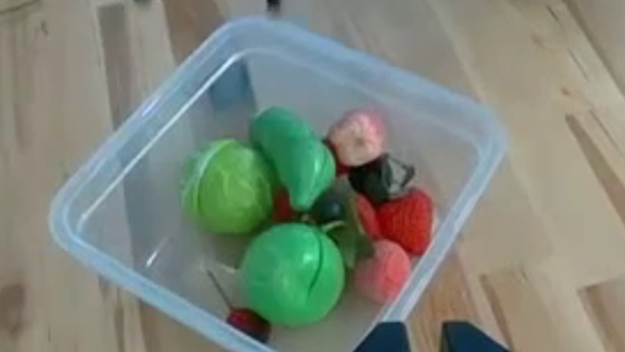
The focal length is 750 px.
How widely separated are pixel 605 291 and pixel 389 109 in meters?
0.17

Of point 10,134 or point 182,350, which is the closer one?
point 182,350

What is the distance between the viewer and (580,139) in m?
0.46

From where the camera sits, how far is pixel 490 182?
0.44 meters

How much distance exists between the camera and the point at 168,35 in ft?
1.73

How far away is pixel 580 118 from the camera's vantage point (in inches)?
18.49

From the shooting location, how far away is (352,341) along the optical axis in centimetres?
37.9

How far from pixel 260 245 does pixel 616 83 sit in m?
0.27

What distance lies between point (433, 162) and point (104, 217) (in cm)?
19.3

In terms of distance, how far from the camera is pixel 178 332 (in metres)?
0.39

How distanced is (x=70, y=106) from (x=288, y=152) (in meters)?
0.17

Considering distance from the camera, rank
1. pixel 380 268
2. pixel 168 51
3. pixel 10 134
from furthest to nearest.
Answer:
pixel 168 51
pixel 10 134
pixel 380 268

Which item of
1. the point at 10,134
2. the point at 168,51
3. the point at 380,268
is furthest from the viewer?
the point at 168,51

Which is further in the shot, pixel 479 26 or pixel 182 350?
pixel 479 26

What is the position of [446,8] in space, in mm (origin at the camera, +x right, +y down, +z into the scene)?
(97, -119, 539)

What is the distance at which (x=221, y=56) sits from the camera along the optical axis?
1.546ft

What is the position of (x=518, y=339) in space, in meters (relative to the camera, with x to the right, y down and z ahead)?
(0.107, 0.085, 0.379)

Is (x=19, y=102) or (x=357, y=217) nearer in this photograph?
(x=357, y=217)

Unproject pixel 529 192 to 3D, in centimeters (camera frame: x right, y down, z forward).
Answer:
(12.8, 1.0, 43.6)

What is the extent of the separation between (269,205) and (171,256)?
6.2 cm

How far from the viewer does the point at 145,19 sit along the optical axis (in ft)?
1.77

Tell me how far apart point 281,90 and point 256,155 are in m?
0.08

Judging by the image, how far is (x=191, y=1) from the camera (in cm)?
55.1
